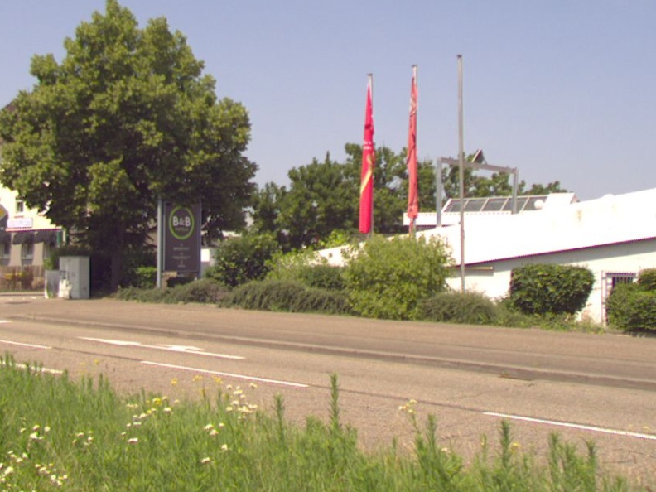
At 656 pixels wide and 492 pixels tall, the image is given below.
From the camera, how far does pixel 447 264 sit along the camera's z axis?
2088 centimetres

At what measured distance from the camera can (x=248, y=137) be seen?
2949 cm

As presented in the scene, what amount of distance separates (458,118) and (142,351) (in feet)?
34.5

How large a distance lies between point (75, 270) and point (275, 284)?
9.53 metres

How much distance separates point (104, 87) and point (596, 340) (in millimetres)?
18887

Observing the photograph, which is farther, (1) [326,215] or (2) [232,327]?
(1) [326,215]

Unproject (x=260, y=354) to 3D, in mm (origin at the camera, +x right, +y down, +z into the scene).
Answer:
(-1214, 1843, 14487)

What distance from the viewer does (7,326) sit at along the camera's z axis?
767 inches

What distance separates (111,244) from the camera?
29391mm

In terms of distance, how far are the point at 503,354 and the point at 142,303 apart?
15694 mm

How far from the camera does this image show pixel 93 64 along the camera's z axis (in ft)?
90.1

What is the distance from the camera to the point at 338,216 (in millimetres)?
43754

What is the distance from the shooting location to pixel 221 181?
28241 mm

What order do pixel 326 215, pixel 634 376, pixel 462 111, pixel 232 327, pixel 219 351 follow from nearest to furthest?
pixel 634 376 < pixel 219 351 < pixel 232 327 < pixel 462 111 < pixel 326 215

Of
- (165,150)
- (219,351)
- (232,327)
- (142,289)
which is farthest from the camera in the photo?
(165,150)

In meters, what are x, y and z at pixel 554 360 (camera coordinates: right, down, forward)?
(3.45, 1.71, 13.27)

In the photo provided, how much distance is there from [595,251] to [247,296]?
11246 mm

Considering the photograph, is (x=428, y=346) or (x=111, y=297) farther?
(x=111, y=297)

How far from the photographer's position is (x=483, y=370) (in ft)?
42.5

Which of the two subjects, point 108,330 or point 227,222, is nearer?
point 108,330

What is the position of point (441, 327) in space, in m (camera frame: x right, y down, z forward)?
(2.42, 1.72, 18.40)

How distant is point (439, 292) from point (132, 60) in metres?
14.1

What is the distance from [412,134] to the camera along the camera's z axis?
21.9 m
